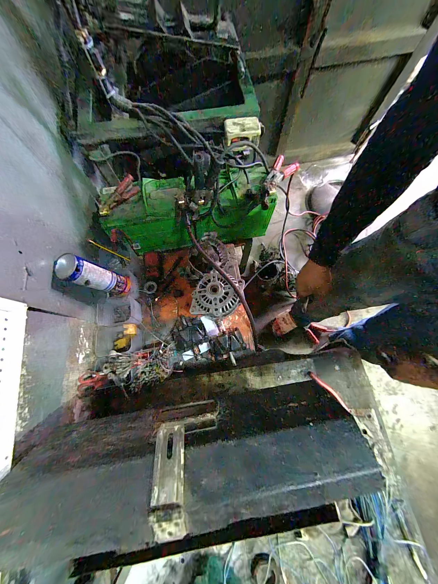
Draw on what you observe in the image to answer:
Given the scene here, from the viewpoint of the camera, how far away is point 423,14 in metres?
0.872

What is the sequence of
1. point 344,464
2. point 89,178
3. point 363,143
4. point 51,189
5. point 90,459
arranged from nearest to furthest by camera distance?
point 344,464
point 90,459
point 51,189
point 89,178
point 363,143

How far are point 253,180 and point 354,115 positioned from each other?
111.0 centimetres

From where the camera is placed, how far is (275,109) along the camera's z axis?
1050mm

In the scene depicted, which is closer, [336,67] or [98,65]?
[98,65]

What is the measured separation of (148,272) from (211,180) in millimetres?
373

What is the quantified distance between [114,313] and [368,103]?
1780 mm

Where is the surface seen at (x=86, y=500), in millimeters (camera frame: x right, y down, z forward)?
(-162, 254, 241)

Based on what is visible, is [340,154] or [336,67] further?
[340,154]

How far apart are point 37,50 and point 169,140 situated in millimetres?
424

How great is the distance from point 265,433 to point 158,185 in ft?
2.561

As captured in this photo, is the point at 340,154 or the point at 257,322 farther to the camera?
the point at 340,154

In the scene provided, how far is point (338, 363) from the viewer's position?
0.567 m

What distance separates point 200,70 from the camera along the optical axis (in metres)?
0.664

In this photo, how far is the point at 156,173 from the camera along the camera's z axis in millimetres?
696

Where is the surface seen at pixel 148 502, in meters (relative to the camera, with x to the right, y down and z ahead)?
(-0.082, 0.246, 0.231)

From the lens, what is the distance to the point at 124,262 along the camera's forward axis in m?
0.708

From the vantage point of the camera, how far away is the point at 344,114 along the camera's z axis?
47.01 inches

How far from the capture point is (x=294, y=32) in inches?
29.62

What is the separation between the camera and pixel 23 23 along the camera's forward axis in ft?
1.702

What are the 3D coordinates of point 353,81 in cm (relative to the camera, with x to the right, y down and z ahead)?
(71.0, -111.1, 104.3)

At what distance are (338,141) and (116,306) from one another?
5.671 feet

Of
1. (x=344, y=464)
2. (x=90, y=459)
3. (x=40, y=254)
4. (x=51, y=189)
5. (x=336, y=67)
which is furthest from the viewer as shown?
(x=336, y=67)
